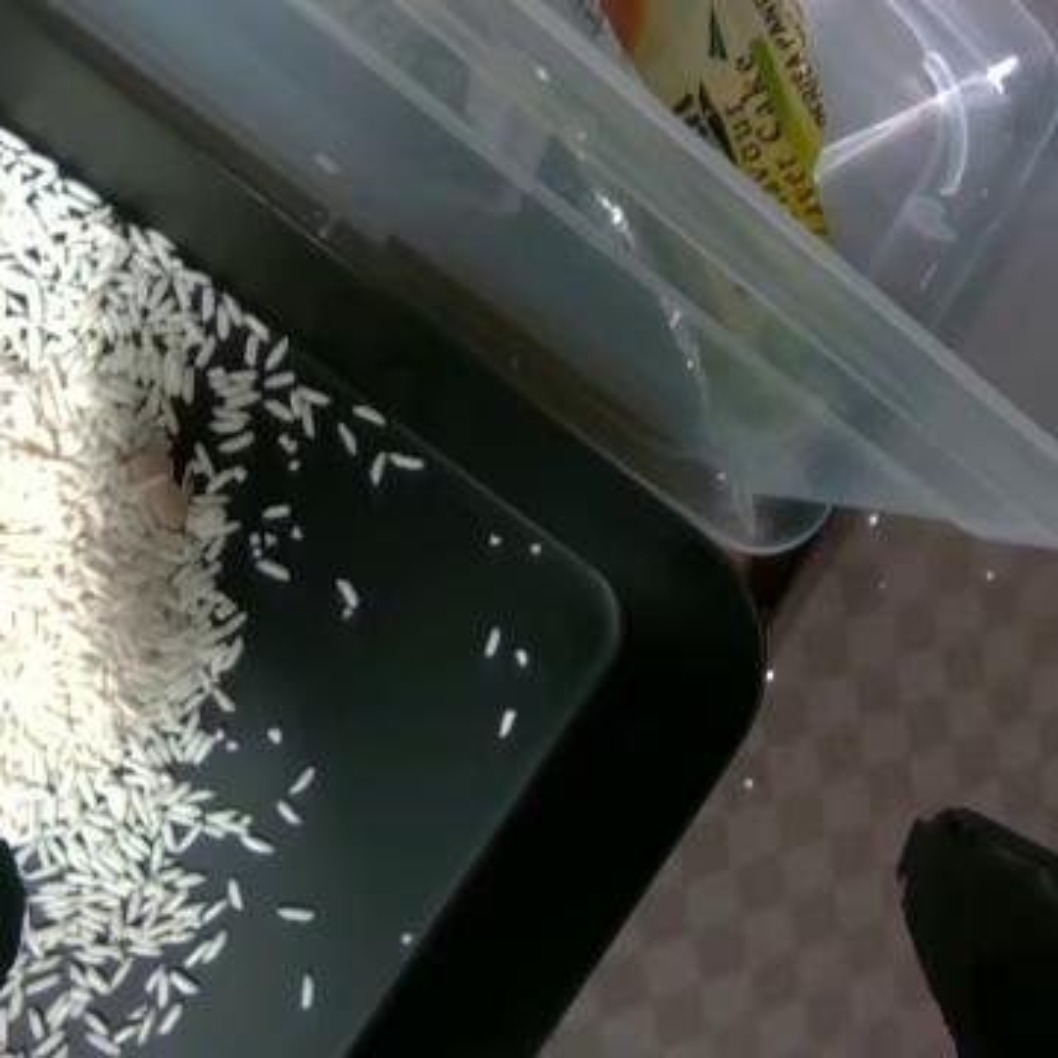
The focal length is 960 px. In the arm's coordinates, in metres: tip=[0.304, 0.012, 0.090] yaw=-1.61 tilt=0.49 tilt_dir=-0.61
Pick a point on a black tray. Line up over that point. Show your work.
Black tray: at (506, 559)
Going straight down, the gripper lands at: (310, 674)
Error right in the picture ≈ 0.040 m
Error up in the picture ≈ 0.023 m
Picture right, in the arm's axes = (cos(yaw), sin(yaw)) = (cos(-1.61), sin(-1.61)) = (-0.039, -0.999)
Picture up, in the arm's axes = (-sin(yaw), cos(yaw)) = (0.999, -0.039)
Move = error right × picture right + error up × picture up = 0.040 × (-0.039, -0.999) + 0.023 × (0.999, -0.039) = (0.021, -0.041) m
New position = tip + move = (0.304, 0.012) + (0.021, -0.041) = (0.325, -0.029) m
Distance to move = √(0.021² + (-0.041)²) = 0.046 m
Lined up before moving (within 0.02 m)? 0.046 ≥ 0.02, so no
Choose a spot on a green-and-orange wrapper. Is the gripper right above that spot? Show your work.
Green-and-orange wrapper: at (756, 104)
Going straight down, the gripper lands at: (310, 674)
Error right in the picture ≈ 0.080 m
Error up in the picture ≈ 0.111 m
Picture right, in the arm's axes = (cos(yaw), sin(yaw)) = (cos(-1.61), sin(-1.61)) = (-0.039, -0.999)
Picture up, in the arm's axes = (-sin(yaw), cos(yaw)) = (0.999, -0.039)
Move = error right × picture right + error up × picture up = 0.080 × (-0.039, -0.999) + 0.111 × (0.999, -0.039) = (0.108, -0.084) m
New position = tip + move = (0.304, 0.012) + (0.108, -0.084) = (0.412, -0.072) m
Distance to move = √(0.108² + (-0.084)²) = 0.137 m
Lined up (within 0.02 m)? 0.137 ≥ 0.02, so no
